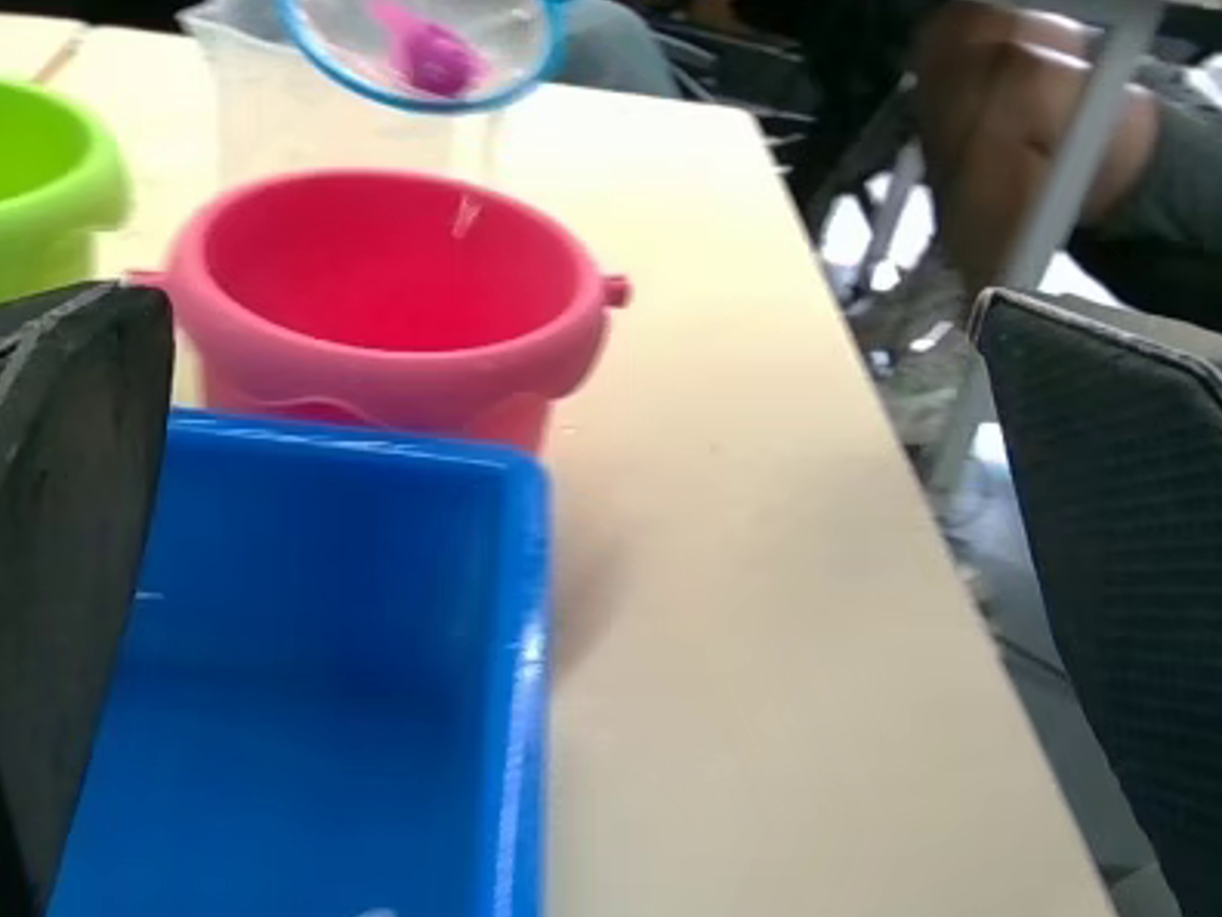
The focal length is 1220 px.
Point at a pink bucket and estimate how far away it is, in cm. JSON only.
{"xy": [350, 297], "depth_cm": 36.1}
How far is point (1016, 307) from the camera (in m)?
0.095
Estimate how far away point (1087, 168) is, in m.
1.255
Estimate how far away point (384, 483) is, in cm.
26.8
